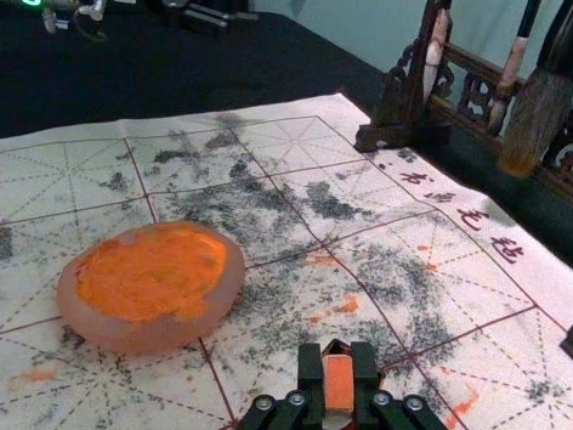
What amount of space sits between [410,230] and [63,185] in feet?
0.857

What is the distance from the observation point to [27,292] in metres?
0.280

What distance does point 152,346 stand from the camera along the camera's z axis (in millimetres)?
240

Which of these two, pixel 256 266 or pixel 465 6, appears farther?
pixel 465 6

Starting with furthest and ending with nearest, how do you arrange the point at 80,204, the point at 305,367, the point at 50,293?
the point at 80,204
the point at 50,293
the point at 305,367

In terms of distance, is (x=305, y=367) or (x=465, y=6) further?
(x=465, y=6)

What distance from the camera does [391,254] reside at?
0.316 meters

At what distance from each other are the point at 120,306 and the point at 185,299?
0.032m

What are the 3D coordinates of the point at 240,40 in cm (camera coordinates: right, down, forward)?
(-6.8, -26.1, 71.4)

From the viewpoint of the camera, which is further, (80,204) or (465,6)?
(465,6)

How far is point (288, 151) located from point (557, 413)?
0.962 ft

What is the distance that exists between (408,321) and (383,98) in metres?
0.226

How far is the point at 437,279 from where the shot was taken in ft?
0.989

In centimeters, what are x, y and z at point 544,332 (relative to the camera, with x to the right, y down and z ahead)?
(15.2, 6.9, 27.3)

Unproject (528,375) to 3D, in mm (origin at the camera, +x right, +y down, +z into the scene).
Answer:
(128, 85, 247)

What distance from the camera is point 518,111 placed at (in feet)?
0.946

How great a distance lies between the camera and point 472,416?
0.227m

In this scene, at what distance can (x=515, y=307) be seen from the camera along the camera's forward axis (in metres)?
0.286

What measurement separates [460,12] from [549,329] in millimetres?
374

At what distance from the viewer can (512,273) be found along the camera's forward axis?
31.0 cm

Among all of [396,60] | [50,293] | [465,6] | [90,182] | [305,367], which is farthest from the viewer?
[396,60]

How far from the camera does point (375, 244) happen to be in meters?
0.325

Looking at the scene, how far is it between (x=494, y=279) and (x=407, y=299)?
0.066 metres
